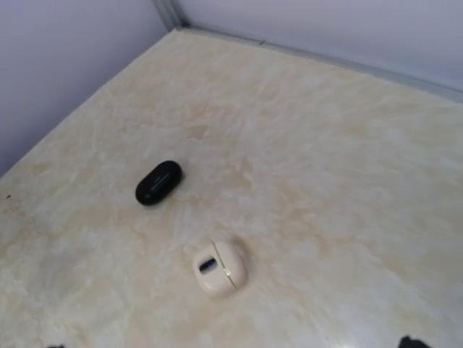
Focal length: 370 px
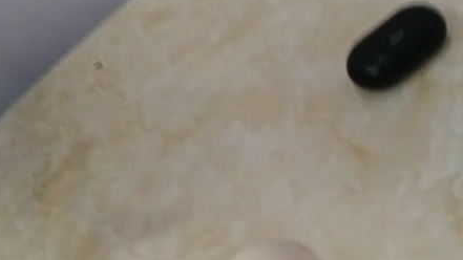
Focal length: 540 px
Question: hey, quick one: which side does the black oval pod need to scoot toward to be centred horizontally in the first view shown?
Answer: right

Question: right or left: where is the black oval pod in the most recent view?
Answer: right

